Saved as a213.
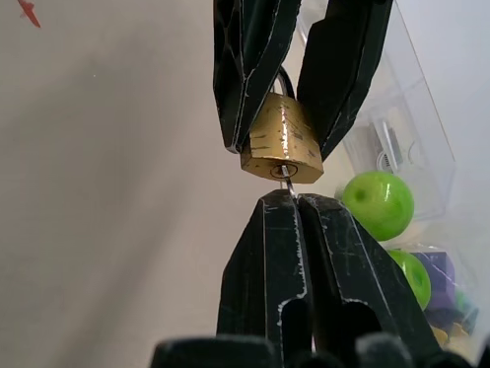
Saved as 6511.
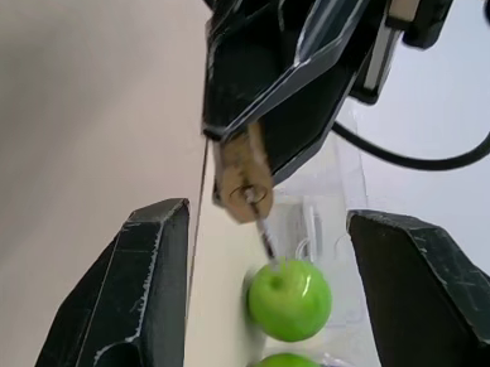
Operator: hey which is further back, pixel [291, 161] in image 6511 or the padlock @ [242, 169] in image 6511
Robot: Pixel [291, 161] in image 6511
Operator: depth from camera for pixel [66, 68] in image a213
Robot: Approx. 197 millimeters
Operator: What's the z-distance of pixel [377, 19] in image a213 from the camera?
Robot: Approx. 122 millimeters
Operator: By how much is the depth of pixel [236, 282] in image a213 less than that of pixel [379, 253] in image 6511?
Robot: 27 millimeters
